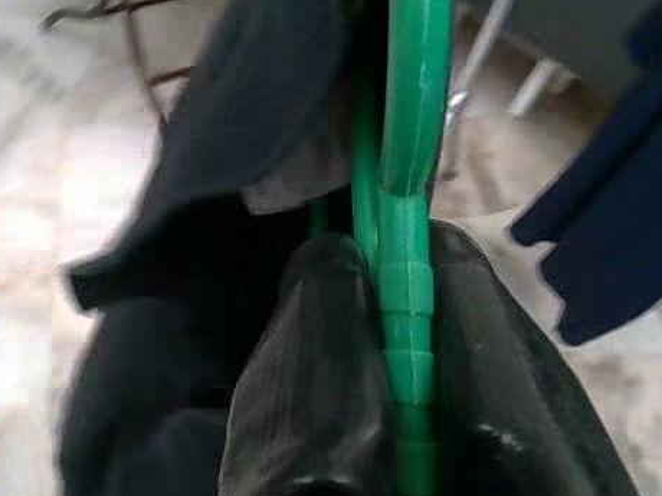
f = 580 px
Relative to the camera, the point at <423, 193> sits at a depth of 75mm.
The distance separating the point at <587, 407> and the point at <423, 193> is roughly 31mm.
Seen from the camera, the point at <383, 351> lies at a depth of 66mm.
